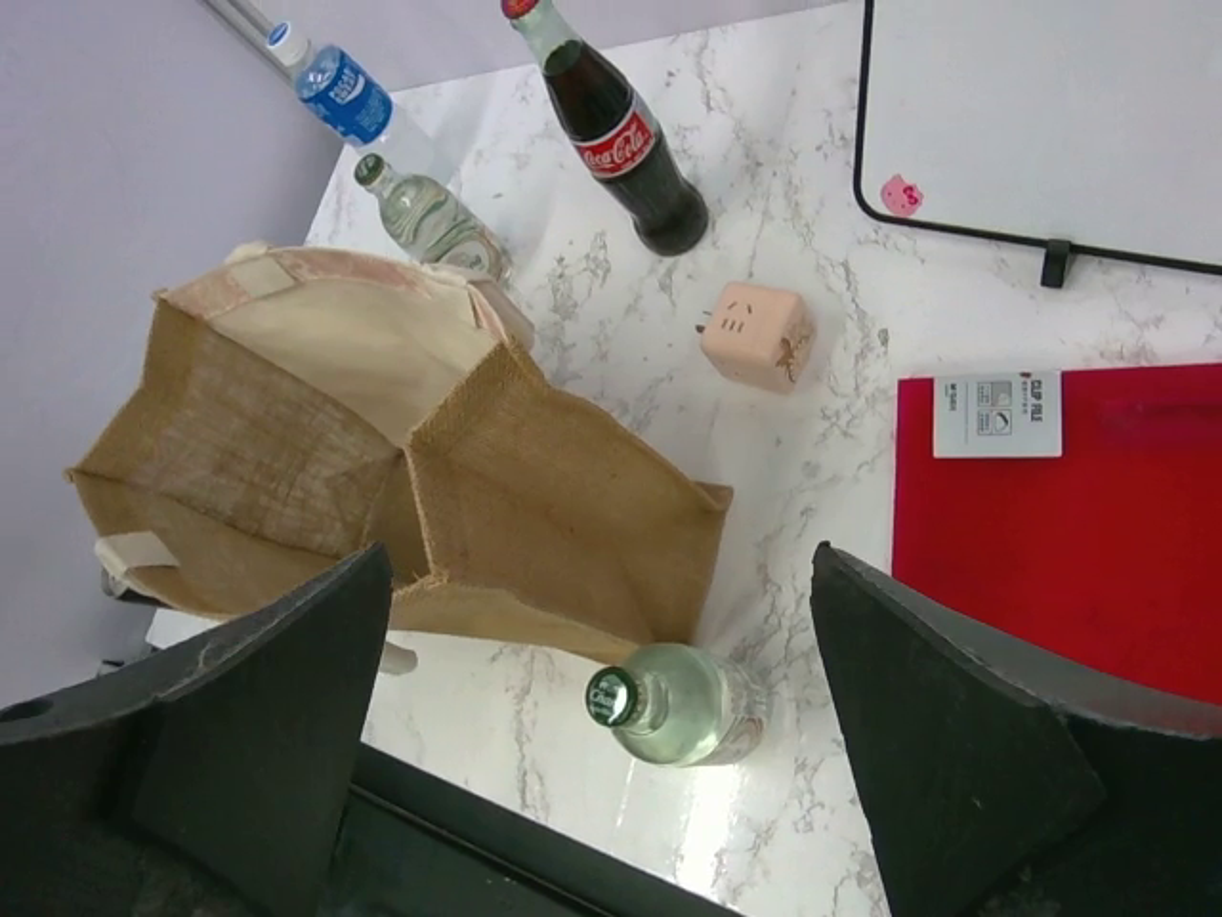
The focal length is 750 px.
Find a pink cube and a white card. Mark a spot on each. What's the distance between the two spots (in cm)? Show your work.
Pink cube: at (755, 335), depth ≈ 50.2 cm
White card: at (997, 413), depth ≈ 45.4 cm
Offset across the image ≈ 15.0 cm
Depth offset = 50.2 - 45.4 = 4.8 cm
Straight-line distance = √(offset across the image² + depth offset²) = √(15.0² + 4.8²) = 15.7 cm
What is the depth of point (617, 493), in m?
0.444
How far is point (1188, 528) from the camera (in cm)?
39.6
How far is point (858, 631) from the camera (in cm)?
12.1
